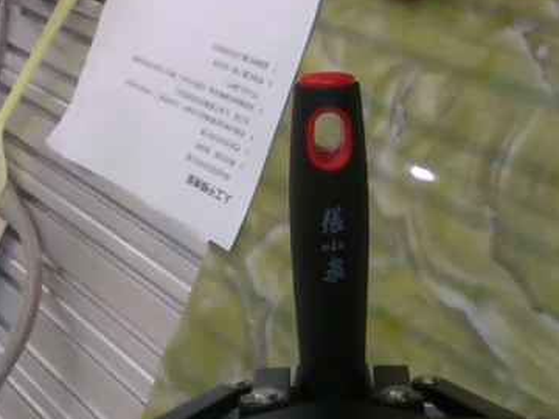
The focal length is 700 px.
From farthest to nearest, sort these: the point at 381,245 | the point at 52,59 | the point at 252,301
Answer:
the point at 52,59, the point at 252,301, the point at 381,245

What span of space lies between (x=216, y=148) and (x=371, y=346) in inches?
7.77

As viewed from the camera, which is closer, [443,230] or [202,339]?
[443,230]

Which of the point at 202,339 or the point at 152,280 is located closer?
the point at 202,339

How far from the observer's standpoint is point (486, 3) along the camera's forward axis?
0.413 meters

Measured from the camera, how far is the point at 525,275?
1.271 ft

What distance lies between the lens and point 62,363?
637 millimetres

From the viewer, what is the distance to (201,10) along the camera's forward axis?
1.853 feet

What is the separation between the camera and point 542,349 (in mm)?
379

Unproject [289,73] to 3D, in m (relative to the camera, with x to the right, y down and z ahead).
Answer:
(0.007, -0.098, 0.504)

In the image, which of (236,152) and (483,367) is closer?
(483,367)

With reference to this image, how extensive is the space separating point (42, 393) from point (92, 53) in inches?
11.99

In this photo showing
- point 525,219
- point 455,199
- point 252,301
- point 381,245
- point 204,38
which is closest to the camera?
point 525,219

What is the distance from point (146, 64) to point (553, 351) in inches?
15.66

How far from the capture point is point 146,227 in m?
0.585

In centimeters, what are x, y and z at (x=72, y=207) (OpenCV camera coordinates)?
(-18.4, -0.3, 64.7)

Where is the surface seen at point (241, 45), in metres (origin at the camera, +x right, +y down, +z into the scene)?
(-0.029, -0.125, 0.535)

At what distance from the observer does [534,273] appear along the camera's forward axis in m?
0.384

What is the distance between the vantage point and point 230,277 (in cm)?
52.6

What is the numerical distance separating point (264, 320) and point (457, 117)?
197 mm

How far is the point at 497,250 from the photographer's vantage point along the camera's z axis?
1.309ft

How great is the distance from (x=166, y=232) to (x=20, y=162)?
0.214 meters

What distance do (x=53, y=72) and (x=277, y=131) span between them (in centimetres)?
28.1
